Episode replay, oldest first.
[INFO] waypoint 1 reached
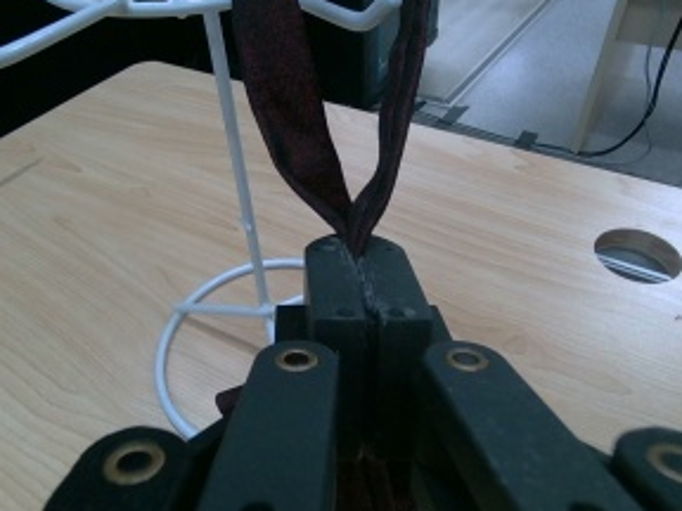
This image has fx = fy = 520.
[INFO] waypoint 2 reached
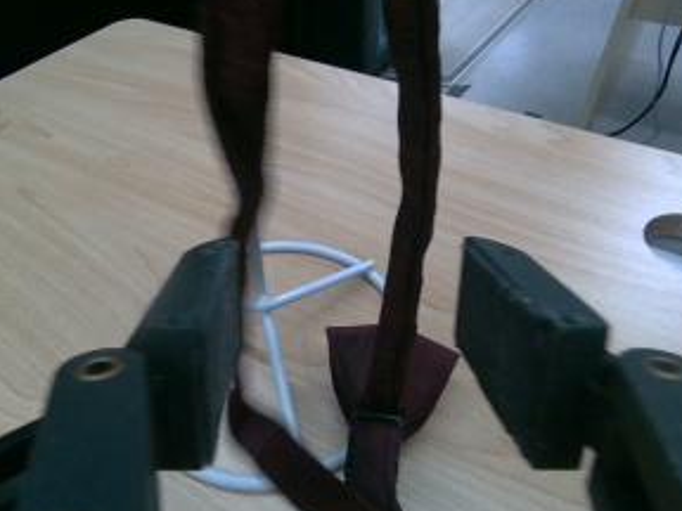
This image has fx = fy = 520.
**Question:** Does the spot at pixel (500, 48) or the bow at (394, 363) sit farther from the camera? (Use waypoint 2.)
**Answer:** spot at pixel (500, 48)

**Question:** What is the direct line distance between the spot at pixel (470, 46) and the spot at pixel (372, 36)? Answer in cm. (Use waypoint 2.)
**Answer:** 50

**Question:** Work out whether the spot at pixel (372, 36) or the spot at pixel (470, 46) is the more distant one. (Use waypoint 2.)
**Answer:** spot at pixel (470, 46)

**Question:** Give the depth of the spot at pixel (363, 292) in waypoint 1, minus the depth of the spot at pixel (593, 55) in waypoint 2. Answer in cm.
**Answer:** -171

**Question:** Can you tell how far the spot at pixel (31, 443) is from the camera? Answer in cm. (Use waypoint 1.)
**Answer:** 26

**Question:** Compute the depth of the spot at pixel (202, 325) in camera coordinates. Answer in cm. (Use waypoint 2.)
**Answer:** 7

